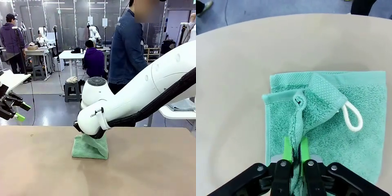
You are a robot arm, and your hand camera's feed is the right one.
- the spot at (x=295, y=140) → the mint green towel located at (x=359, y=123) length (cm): 8.2
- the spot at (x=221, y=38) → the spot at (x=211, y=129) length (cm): 18.4
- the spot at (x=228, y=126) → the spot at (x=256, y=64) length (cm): 12.4
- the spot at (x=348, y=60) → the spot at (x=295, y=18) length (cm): 10.7
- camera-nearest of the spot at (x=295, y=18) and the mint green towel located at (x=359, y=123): mint green towel located at (x=359, y=123)
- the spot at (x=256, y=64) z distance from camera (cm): 23.4
